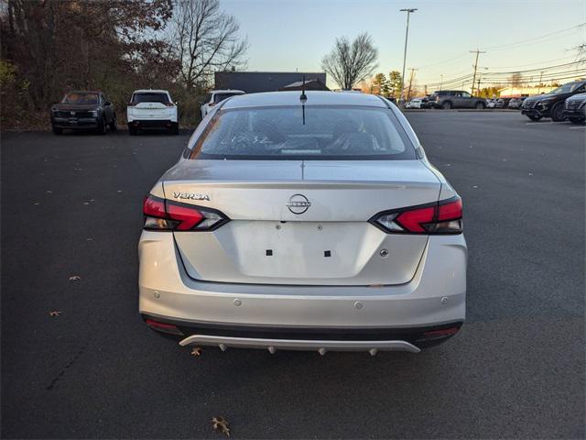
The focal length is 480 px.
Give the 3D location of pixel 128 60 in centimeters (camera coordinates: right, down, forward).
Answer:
(-956, -930, 2812)

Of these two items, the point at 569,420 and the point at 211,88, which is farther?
the point at 211,88

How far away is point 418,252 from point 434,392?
92 centimetres

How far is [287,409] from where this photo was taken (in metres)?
2.59

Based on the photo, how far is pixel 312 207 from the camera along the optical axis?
227cm

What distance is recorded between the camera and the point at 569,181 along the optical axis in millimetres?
9164

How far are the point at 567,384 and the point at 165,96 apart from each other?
19353 millimetres

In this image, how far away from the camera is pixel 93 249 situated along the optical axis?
5.16m

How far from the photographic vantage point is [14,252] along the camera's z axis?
16.4ft

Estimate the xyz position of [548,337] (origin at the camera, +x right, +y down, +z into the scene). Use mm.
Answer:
(1764, 814, 3344)

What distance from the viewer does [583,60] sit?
29391 millimetres

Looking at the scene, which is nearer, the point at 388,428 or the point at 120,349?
the point at 388,428

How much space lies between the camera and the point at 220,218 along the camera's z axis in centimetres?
235

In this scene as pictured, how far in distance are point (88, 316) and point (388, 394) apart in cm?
227

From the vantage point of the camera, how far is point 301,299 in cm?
229

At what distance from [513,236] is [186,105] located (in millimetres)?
23233

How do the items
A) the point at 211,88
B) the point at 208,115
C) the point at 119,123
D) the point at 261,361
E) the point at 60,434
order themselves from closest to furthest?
the point at 60,434 < the point at 261,361 < the point at 208,115 < the point at 119,123 < the point at 211,88

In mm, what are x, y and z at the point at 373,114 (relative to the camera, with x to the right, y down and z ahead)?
(566, -747, 3416)

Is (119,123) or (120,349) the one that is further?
(119,123)

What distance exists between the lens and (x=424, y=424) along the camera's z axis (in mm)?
2467

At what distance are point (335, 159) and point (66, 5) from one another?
26.2 metres

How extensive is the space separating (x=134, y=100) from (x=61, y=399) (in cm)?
1850

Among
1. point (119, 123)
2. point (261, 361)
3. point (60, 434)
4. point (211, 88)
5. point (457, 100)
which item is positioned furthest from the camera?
point (457, 100)
